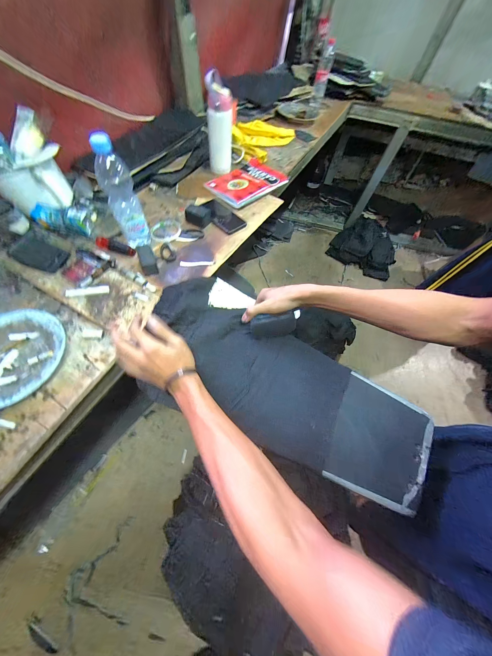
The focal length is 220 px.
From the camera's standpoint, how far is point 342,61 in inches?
43.94

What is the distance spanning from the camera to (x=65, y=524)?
885 mm

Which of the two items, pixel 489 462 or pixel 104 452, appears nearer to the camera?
pixel 489 462

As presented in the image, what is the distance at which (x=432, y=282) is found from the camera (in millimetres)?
1200

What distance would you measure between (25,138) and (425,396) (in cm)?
198.8

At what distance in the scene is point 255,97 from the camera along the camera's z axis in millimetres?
1195

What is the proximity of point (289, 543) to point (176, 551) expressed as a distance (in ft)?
1.224

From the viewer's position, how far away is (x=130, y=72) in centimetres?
70.0

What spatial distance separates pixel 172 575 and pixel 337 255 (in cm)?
185.3

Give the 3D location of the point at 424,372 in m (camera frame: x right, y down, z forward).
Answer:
(1.078, 0.269, 1.339)

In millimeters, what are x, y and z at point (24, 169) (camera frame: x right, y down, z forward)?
(-521, -374, 522)

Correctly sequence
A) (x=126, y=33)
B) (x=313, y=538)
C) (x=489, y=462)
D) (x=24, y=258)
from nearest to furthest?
(x=313, y=538) < (x=489, y=462) < (x=24, y=258) < (x=126, y=33)

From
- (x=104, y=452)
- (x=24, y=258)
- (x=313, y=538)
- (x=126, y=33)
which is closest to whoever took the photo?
(x=313, y=538)

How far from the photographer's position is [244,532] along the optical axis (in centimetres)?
21.0

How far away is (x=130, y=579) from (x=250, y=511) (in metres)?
1.113

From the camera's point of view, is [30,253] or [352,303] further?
[30,253]

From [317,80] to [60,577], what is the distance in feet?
7.802

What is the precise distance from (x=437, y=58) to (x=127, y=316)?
7.868 feet

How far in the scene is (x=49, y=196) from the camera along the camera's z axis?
56.5 centimetres

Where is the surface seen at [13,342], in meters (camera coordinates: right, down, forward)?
(-0.470, 0.030, 0.448)

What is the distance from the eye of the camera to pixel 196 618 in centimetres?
41.4

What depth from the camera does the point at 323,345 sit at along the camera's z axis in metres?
1.182
